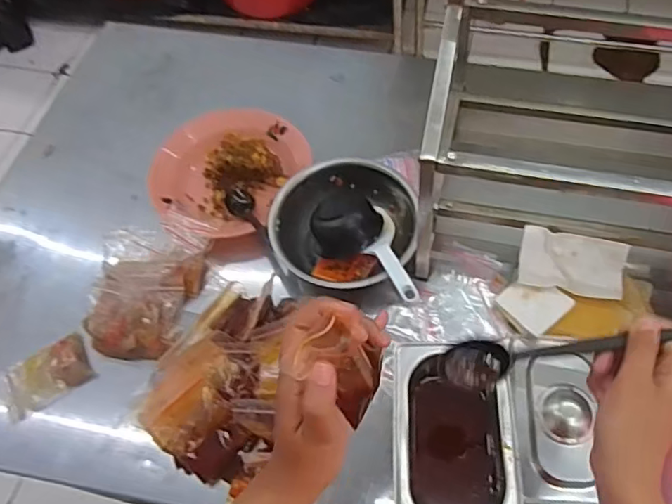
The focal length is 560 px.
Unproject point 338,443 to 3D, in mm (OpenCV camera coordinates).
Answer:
(2, 123, 360)

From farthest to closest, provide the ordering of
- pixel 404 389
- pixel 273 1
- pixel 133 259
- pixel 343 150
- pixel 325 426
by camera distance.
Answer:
pixel 273 1 → pixel 343 150 → pixel 133 259 → pixel 404 389 → pixel 325 426

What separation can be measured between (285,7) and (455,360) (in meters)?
1.915

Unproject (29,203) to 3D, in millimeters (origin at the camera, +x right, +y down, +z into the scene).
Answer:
(-415, -66, 812)

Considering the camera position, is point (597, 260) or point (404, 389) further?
point (597, 260)

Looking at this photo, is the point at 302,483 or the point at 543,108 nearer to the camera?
the point at 302,483

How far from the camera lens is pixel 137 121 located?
2.784 feet

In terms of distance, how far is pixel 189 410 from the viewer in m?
0.594

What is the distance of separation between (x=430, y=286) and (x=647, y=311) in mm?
258

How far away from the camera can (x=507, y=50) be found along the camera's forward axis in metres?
2.106

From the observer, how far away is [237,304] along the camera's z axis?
0.678m

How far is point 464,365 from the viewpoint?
1.455ft

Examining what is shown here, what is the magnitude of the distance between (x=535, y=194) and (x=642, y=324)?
400 mm

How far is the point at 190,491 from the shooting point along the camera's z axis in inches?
24.47

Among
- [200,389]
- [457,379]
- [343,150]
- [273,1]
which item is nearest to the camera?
[457,379]

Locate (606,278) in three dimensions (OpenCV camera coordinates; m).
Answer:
(0.324, 0.032, 0.640)

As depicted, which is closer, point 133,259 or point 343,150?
point 133,259

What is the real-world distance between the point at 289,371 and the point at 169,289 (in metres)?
0.369

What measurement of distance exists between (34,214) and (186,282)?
264 millimetres

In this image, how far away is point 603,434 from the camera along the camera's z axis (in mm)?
370

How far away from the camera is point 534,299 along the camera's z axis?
64.1 centimetres

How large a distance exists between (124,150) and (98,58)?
0.726 ft

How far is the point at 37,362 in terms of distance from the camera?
68.8cm
